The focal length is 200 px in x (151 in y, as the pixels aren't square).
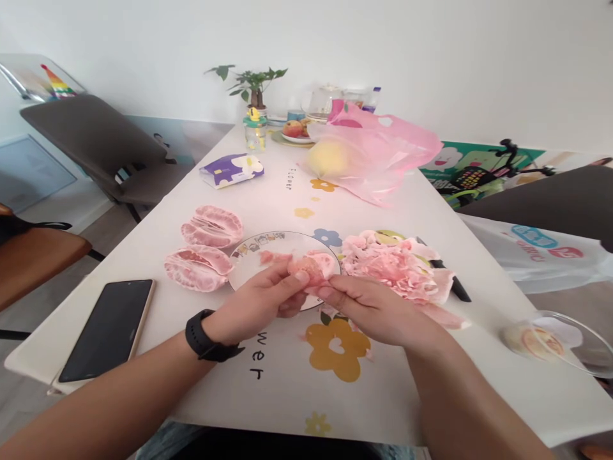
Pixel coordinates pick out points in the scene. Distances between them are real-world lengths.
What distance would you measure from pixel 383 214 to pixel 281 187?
0.993 feet

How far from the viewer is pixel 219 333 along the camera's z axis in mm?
196

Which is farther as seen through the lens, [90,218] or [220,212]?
[90,218]

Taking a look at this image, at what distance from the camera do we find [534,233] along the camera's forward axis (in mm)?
686

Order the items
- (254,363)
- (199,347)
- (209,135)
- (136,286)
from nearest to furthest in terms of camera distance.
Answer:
1. (199,347)
2. (254,363)
3. (136,286)
4. (209,135)

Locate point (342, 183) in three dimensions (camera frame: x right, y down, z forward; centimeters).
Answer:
(10.0, -17.5, 57.5)

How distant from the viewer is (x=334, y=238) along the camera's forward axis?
1.535 ft

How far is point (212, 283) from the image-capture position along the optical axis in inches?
11.42

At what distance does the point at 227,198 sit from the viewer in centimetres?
52.8

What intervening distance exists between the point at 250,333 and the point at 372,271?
0.761ft

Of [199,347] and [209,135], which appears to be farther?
[209,135]

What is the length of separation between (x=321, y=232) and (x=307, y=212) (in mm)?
90

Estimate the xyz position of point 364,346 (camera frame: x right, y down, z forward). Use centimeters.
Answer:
(8.5, 22.8, 30.6)

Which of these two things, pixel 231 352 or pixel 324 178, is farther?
pixel 324 178

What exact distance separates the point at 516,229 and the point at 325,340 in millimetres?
802

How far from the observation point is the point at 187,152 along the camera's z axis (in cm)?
125.9

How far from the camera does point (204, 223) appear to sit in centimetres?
38.1

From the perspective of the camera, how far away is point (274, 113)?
104.5 centimetres

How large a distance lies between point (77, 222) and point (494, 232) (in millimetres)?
2157

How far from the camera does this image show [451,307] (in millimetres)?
383

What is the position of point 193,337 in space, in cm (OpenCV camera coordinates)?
(-11.9, 15.0, 19.5)

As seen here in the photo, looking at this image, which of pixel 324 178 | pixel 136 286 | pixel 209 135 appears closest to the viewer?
pixel 136 286

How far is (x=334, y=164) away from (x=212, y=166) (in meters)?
0.340
